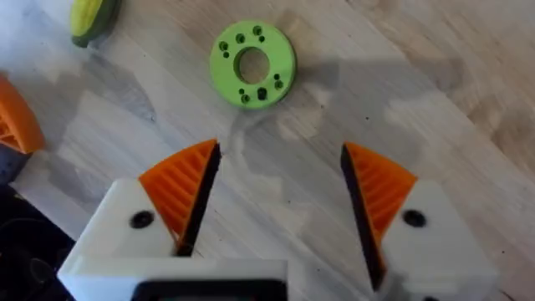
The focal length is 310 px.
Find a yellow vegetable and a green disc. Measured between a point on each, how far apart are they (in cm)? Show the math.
Yellow vegetable: pixel (92, 15), depth: about 31.2 cm
Green disc: pixel (250, 62), depth: about 32.8 cm
Gap in the image plane: about 16.6 cm
Depth gap = 32.8 - 31.2 = 1.6 cm
Straight-line distance = sqrt(gap in the image plane^2 + depth gap^2) = sqrt(16.6^2 + 1.6^2) = 16.7 cm
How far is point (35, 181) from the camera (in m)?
0.399
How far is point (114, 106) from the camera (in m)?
0.362
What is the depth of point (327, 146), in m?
0.341
